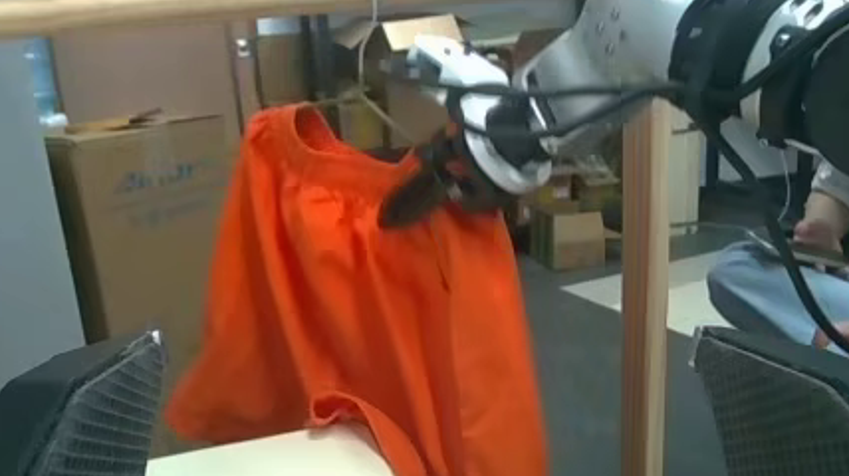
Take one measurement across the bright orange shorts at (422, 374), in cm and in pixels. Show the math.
Physical size ≈ 27.9 cm
Opposite edges: (205, 312), (541, 408)
Apparent size = √((541 - 205)² + (408 - 312)²) = 349 px
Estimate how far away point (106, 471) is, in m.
0.082
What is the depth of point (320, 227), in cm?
55.8
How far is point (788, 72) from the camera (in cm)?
31.3
